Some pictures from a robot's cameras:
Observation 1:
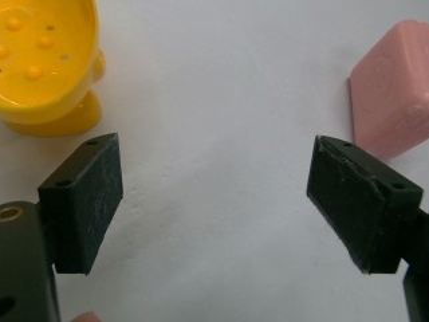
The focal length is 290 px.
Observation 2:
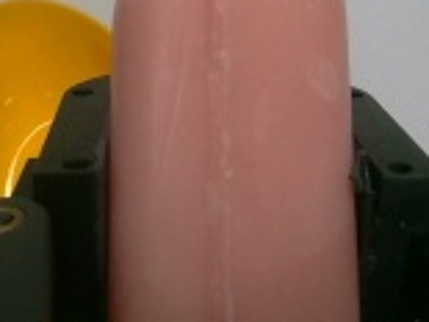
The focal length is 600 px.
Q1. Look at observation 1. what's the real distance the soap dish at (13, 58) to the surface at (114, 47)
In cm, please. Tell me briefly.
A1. roughly 6.5cm

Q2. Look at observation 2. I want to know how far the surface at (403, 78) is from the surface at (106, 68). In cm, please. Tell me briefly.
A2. Roughly 11.2cm in a straight line.

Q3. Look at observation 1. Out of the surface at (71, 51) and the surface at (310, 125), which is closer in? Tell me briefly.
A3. The surface at (71, 51), by the look of it.

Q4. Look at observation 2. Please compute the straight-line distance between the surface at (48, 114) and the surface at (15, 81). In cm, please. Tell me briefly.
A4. Roughly 1.5cm in a straight line.

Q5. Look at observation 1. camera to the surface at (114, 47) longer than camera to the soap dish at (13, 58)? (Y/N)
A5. Y

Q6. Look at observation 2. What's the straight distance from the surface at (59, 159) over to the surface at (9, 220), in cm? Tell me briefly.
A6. Best guess: 1.0cm.

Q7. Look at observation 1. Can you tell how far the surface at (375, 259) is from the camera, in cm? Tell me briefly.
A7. Roughly 7.9cm from the viewpoint.

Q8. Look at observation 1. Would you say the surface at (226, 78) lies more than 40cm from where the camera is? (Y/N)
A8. N

